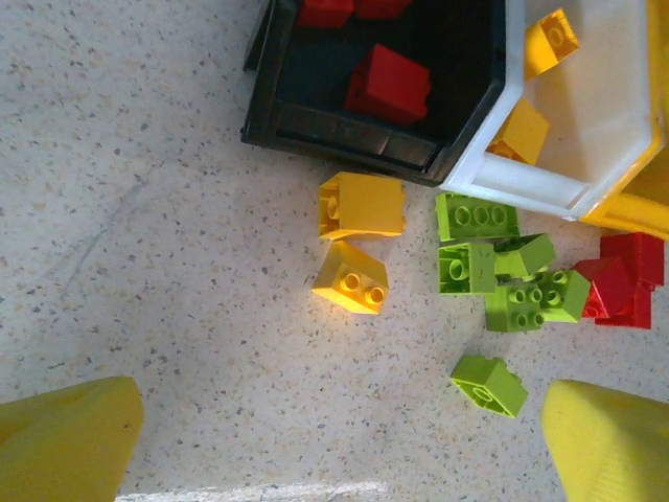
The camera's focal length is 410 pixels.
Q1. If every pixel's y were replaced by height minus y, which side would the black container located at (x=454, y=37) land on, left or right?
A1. Right

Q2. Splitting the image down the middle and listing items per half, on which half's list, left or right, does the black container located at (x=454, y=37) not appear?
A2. Left

